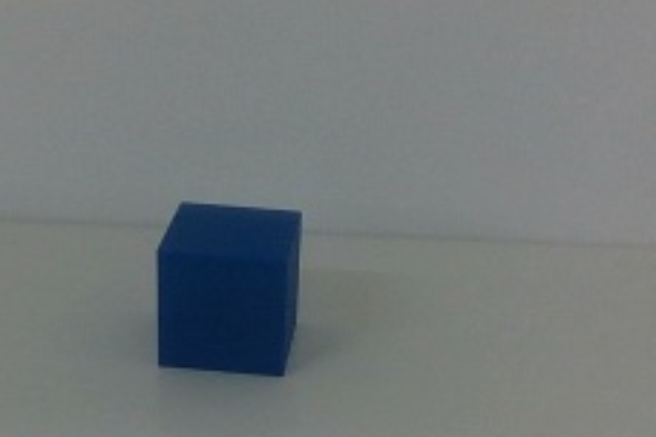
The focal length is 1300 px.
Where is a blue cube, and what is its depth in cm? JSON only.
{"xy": [231, 288], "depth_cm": 48.9}
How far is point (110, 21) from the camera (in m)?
0.597
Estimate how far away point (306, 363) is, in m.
0.523
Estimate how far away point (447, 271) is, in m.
0.604
